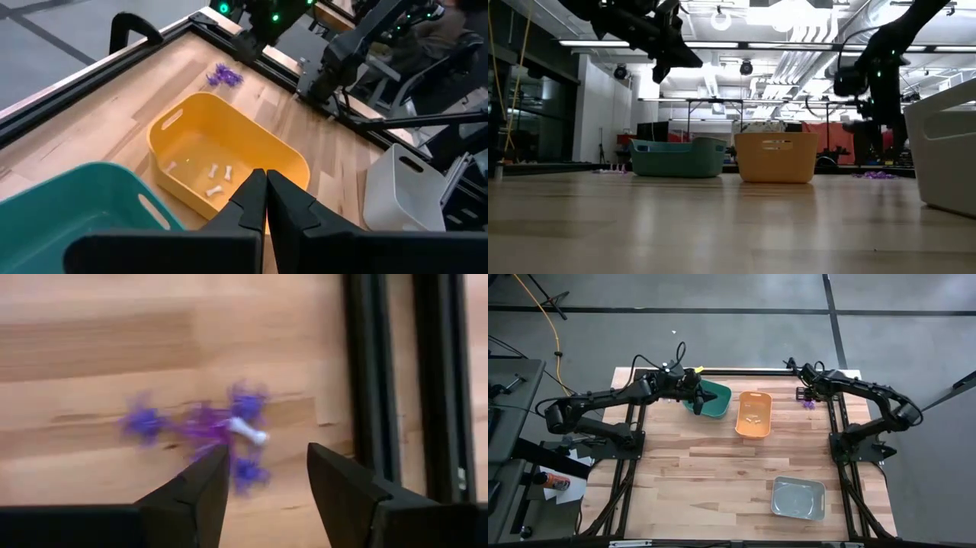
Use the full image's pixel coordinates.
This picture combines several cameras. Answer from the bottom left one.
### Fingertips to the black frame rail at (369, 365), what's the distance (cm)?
The gap is 9.3 centimetres.

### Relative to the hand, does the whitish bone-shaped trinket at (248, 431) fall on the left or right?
Easy: left.

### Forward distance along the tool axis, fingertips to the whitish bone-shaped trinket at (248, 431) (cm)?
4.6 centimetres in the pointing direction.

